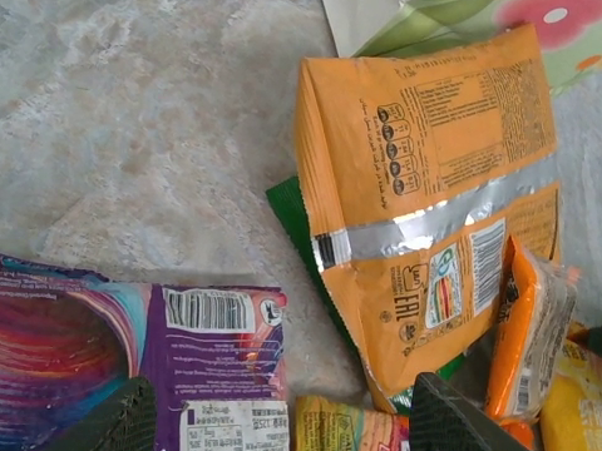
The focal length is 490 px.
Q1. Which of pixel (211, 382) and pixel (272, 276) is at the front, depth-wise? Reply in plain English.
A1. Pixel (211, 382) is nearer.

Q2. how far away is pixel (467, 69) from the camera in this shot
Reply in plain English.
A2. Depth: 23.4 centimeters.

Q3. Find the real distance, not the image one, between pixel (5, 28) and pixel (211, 382). Reply in plain English.
A3. Close to 16.2 centimeters.

Q4. between pixel (58, 370) and pixel (228, 165) which is further from camera
Reply in plain English.
A4. Pixel (228, 165) is farther.

Q5. What distance separates pixel (16, 184) from the camera? Reply in plain English.
A5. Roughly 17.4 centimeters from the viewpoint.

